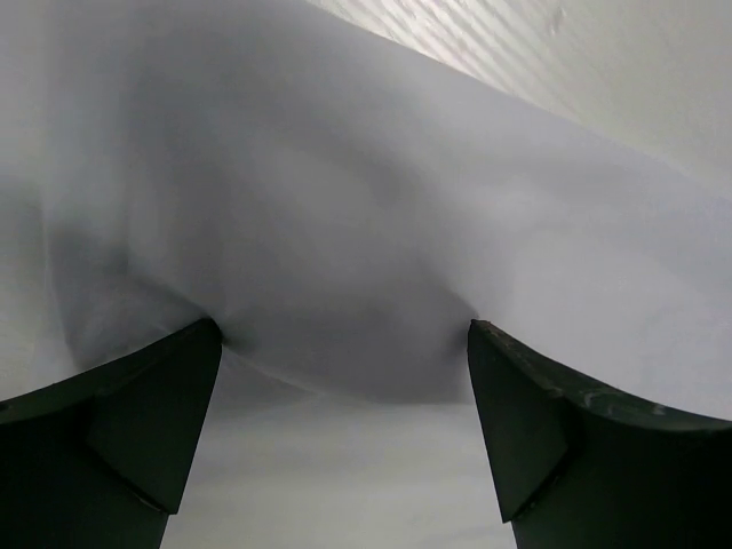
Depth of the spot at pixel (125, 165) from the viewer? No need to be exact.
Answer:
about 5 in
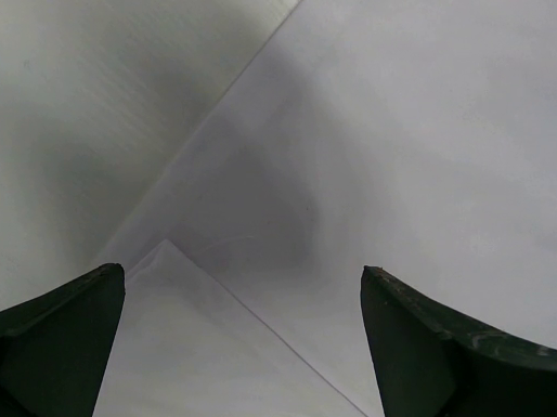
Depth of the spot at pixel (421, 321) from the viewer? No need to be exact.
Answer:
about 4 in
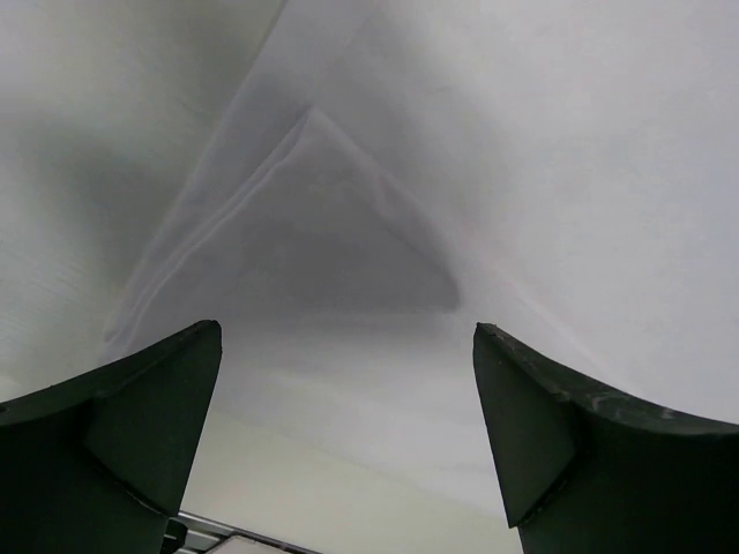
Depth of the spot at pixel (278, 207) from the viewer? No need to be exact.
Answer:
about 6 in
